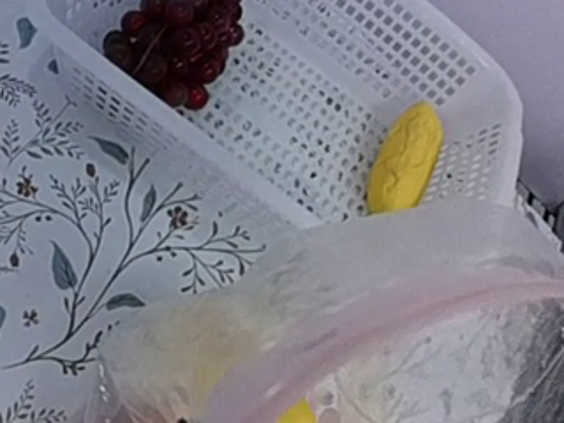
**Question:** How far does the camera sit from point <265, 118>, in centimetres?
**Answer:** about 48.0cm

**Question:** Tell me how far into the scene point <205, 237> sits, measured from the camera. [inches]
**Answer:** about 16.4in

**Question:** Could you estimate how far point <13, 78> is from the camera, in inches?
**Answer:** about 15.4in

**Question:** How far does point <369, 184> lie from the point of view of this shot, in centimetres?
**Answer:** about 48.1cm

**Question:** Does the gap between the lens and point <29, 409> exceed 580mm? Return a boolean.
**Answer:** false

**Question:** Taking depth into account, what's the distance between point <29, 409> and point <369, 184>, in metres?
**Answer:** about 0.303m

